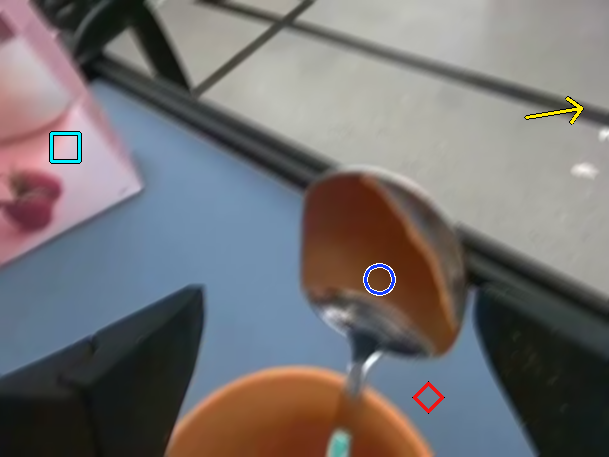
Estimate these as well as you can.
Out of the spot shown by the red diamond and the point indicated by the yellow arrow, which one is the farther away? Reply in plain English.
Measured from the camera, the farther of the spot shown by the red diamond and the point indicated by the yellow arrow is the point indicated by the yellow arrow.
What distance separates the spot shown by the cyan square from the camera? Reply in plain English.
From the viewpoint of this photo, the spot shown by the cyan square is 24.9 centimeters away.
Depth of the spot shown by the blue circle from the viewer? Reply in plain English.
The range from the camera to the spot shown by the blue circle is 8.8 centimeters.
